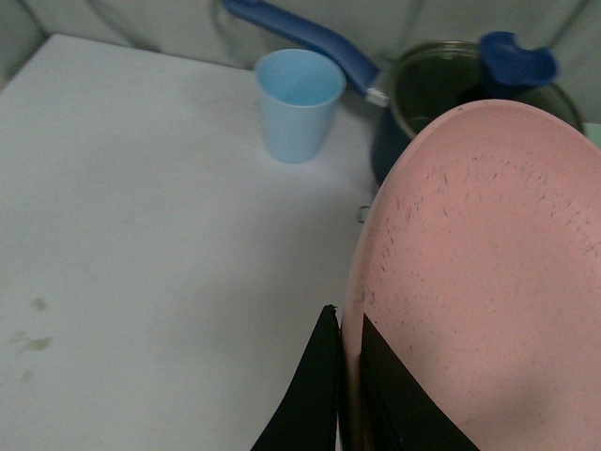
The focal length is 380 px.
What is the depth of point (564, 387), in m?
0.150
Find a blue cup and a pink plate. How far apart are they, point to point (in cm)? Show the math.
Blue cup: at (301, 82), depth ≈ 35.1 cm
Pink plate: at (476, 272), depth ≈ 14.6 cm
Difference across the image ≈ 16.9 cm
Depth difference = 35.1 − 14.6 = 20.5 cm
Distance = √(difference across the image² + depth difference²) = √(16.9² + 20.5²) = 26.6 cm
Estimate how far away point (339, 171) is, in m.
0.381
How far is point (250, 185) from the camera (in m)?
0.362
